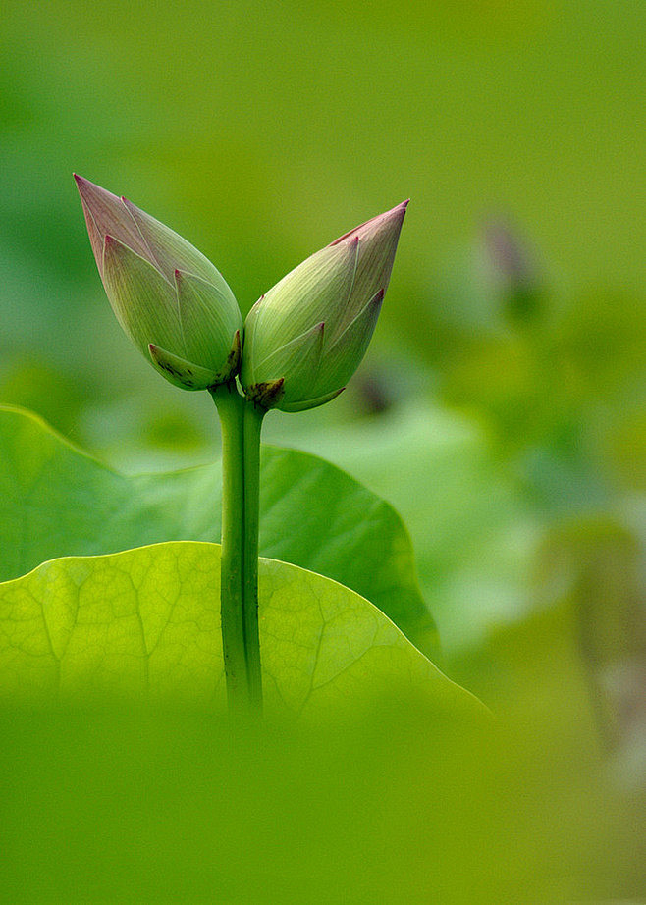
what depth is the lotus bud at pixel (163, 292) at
~56.4 centimeters
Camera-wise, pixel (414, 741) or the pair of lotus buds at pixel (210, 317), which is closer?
pixel (414, 741)
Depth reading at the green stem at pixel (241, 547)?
~56.5 centimeters
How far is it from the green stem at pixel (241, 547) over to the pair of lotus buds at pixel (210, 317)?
~9.7 centimeters
